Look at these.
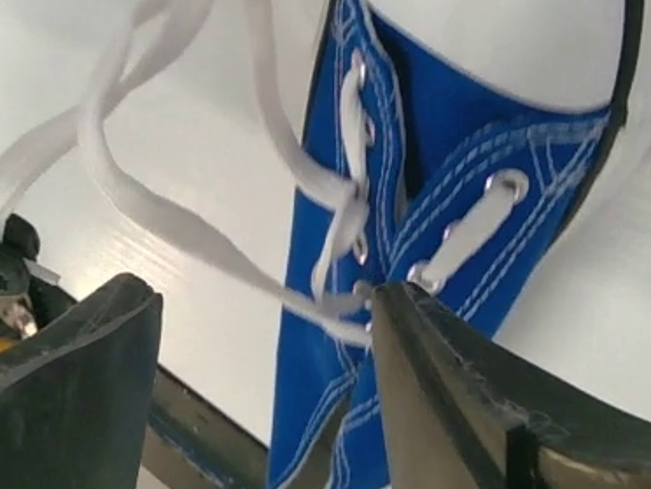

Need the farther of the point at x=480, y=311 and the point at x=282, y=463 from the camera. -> The point at x=282, y=463
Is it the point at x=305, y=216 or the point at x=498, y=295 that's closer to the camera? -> The point at x=498, y=295
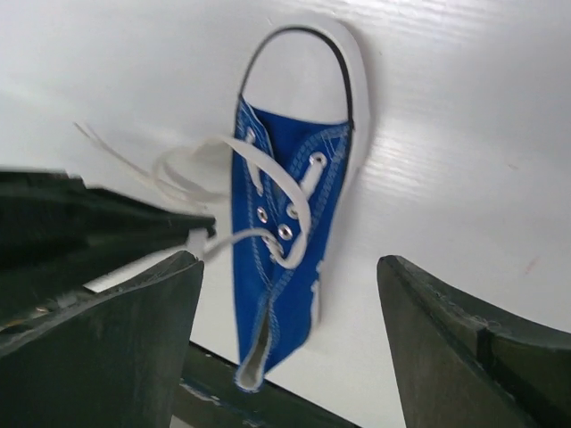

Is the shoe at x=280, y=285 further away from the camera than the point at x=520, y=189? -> Yes
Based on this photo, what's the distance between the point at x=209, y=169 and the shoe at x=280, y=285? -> About 0.115 m
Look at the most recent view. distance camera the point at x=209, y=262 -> About 0.356 m
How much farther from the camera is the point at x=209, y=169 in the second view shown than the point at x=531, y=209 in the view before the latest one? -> 0.138 m
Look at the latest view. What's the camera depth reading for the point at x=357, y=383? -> About 0.335 m
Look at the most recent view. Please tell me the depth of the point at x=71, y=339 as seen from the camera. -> About 0.069 m
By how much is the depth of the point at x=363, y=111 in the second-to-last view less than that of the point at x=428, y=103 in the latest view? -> 0.030 m
